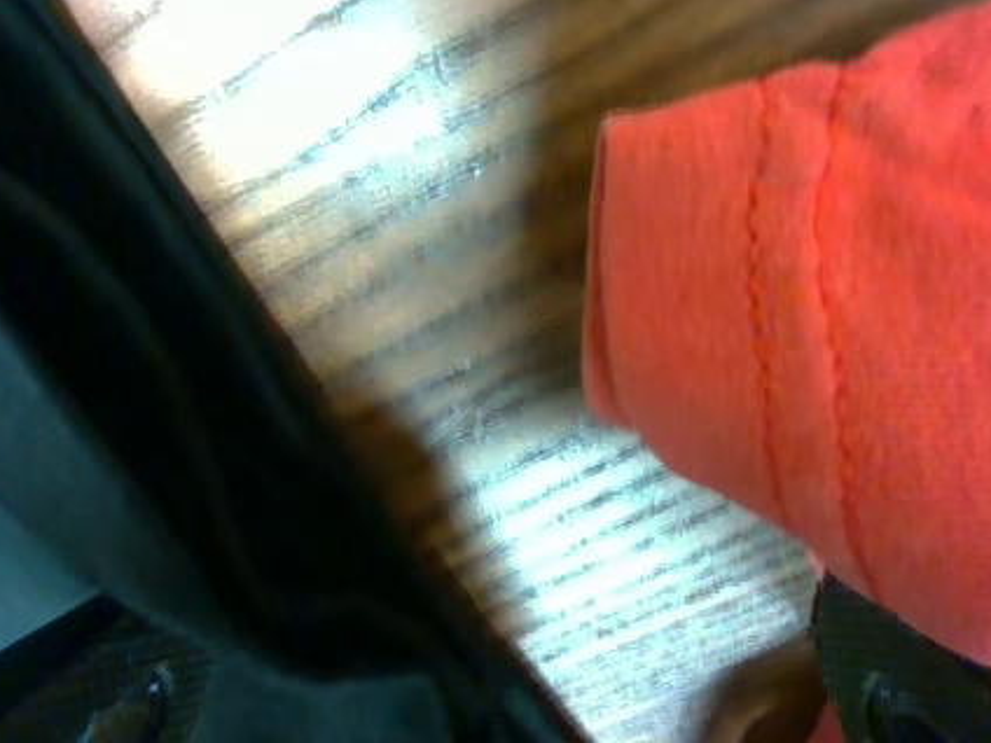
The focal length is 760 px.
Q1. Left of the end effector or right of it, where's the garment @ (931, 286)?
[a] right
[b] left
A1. a

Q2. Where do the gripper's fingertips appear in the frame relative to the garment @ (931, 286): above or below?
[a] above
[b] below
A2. b

